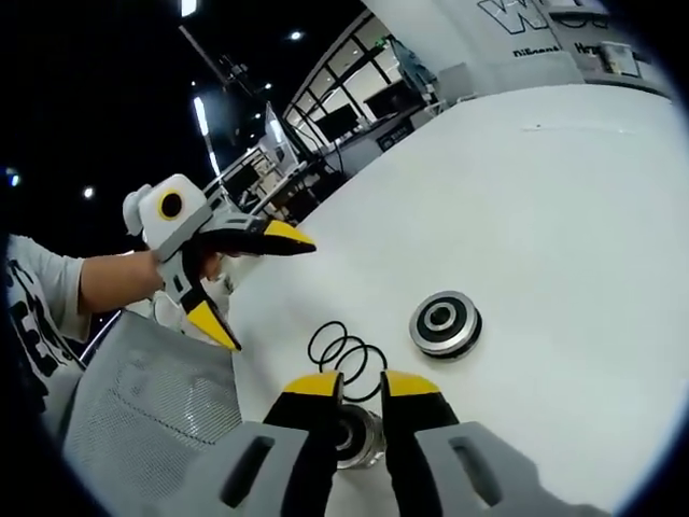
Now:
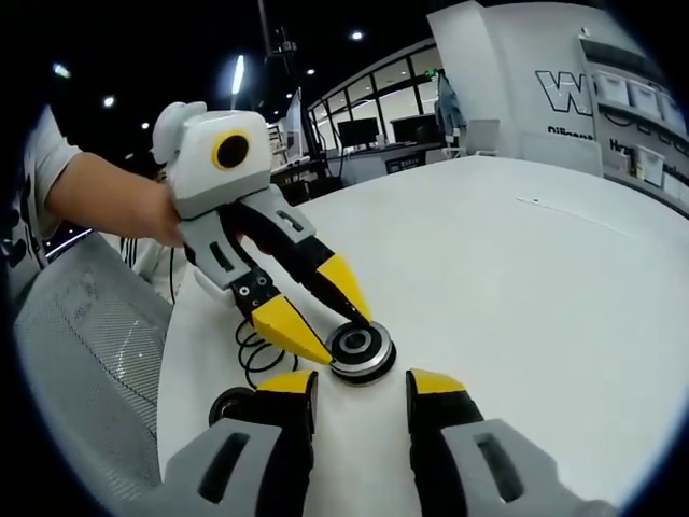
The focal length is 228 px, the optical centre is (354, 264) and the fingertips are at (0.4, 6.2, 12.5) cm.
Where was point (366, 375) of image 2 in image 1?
[458, 349]
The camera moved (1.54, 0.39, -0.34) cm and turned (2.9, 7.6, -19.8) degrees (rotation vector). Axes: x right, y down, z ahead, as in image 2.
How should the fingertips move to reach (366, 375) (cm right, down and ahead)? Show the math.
Match in image 1: (458, 349)
Lens distortion: too large to triangulate
Depth by eye ≈ 11.6 cm
Right of the camera ≈ 0.7 cm
Down from the camera ≈ 6.2 cm
Offset = (right, down, depth) - fingertips = (0.7, 6.2, 11.6) - (0.4, 6.2, 12.5) = (0.3, 0.0, -0.9) cm
Between the fingers? yes
